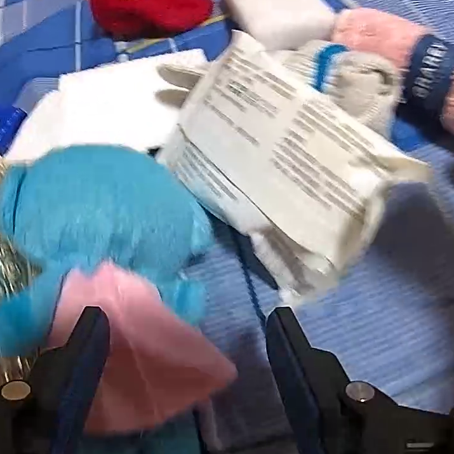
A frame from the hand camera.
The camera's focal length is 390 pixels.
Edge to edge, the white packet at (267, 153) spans 62mm.
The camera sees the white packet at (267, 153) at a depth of 147mm.
